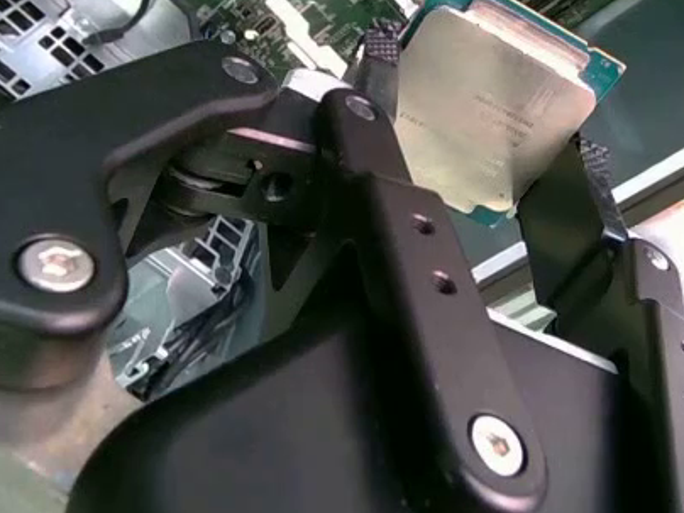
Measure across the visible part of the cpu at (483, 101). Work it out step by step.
Actual span: about 4.0 cm
Opposite edges: (400, 50), (561, 150)
Span in the image = sqrt((561 - 400)^2 + (150 - 50)^2) = 190 px
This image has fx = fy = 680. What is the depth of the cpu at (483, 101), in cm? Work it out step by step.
Distance = focal length * actual span / span in the image = 680 * 4.0 / 190 = 14.3 cm
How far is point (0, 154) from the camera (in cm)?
7.0
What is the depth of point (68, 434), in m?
0.060
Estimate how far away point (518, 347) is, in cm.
8.7
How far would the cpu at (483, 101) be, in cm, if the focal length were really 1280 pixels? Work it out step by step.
Distance = focal length * actual span / span in the image = 1280 * 4.0 / 190 = 26.9 cm
